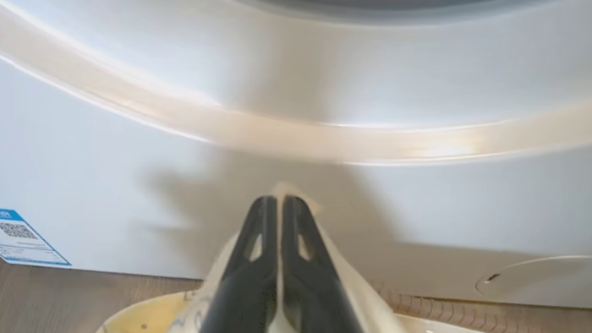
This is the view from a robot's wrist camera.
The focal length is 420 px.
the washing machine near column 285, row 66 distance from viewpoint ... 19.3 cm
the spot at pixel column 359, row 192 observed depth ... 24.5 cm
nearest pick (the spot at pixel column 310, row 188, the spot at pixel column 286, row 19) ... The spot at pixel column 286, row 19
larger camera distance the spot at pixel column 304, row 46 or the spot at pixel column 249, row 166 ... The spot at pixel column 249, row 166
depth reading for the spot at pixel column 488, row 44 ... 17.8 cm
